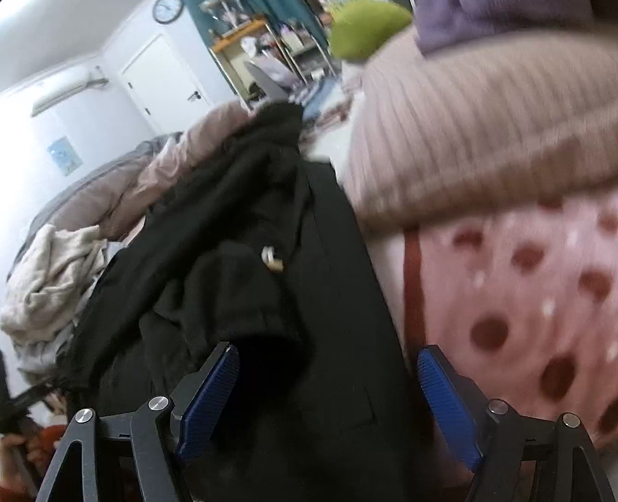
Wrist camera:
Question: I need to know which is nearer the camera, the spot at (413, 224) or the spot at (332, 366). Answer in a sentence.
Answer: In this photo, of the spot at (413, 224) and the spot at (332, 366), the one closer to the camera is the spot at (332, 366).

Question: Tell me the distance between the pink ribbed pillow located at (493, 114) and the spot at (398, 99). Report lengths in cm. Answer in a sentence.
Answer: The actual distance between the pink ribbed pillow located at (493, 114) and the spot at (398, 99) is close to 7.9 centimeters.

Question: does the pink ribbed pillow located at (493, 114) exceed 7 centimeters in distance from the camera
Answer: yes

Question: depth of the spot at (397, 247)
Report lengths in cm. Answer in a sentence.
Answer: The spot at (397, 247) appears at a camera distance of 17.9 centimeters.

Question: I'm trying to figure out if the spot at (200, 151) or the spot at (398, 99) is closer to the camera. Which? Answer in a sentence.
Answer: Between the spot at (200, 151) and the spot at (398, 99), the one that comes first in depth is the spot at (398, 99).

